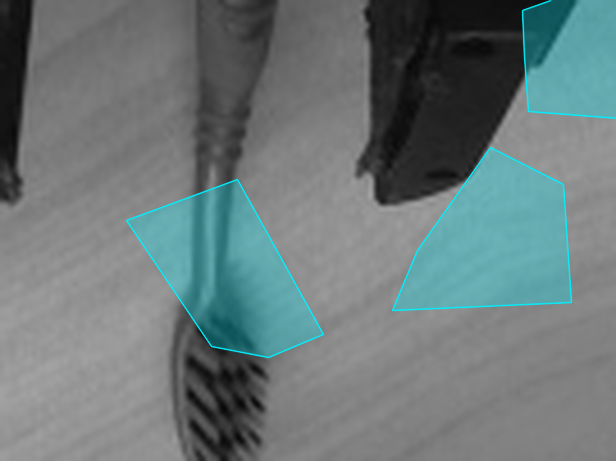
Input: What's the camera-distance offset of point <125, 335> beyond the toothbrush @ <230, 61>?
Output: 27 mm
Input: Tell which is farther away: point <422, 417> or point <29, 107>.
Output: point <422, 417>
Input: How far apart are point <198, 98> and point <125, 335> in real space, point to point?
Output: 46 mm
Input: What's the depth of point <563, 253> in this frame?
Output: 174 mm
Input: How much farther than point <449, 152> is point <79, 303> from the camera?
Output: 76 mm
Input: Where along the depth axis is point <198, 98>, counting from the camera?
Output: 154 mm
